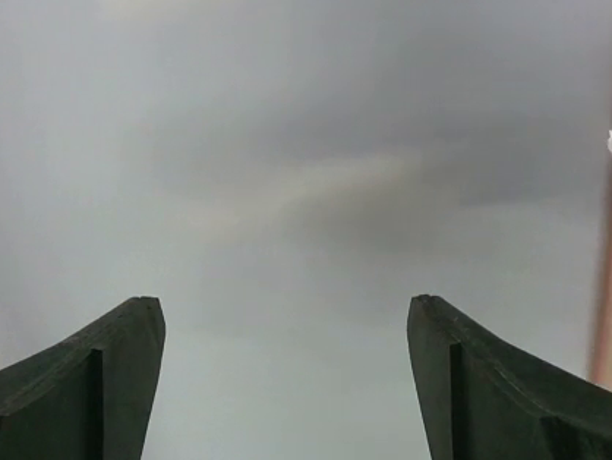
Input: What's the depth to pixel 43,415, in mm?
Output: The camera is 82 mm from pixel 43,415.
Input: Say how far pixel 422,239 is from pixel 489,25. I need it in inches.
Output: That's roughly 2.8 in.
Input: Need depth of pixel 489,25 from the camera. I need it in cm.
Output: Somewhere near 16.3 cm.
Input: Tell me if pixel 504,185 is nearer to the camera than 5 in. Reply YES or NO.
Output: NO
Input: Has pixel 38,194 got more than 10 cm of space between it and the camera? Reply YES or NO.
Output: YES
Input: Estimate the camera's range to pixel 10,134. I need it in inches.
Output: Its depth is about 9.1 in.
